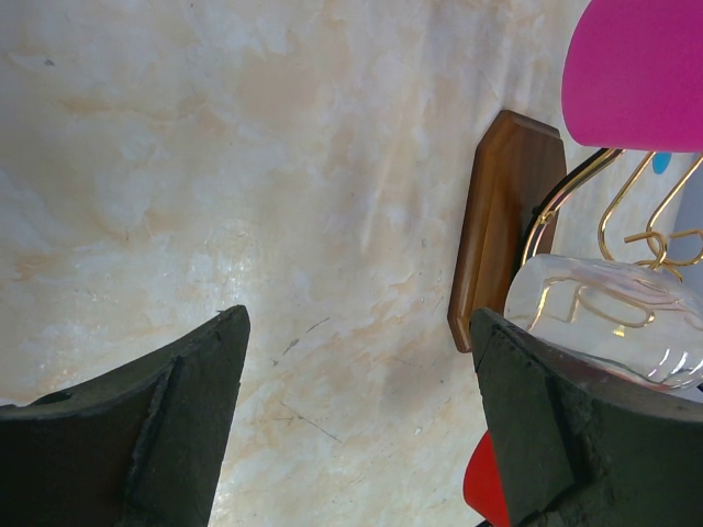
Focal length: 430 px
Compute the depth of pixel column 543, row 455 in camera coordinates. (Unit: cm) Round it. That's 9 cm.
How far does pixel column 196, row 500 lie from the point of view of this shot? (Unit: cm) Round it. Roughly 10 cm.
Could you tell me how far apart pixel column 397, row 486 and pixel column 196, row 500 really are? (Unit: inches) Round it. That's roughly 13 in.
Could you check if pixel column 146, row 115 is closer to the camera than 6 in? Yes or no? no
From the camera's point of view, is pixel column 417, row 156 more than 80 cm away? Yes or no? no
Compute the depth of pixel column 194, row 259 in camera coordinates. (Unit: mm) Its depth is about 228 mm.
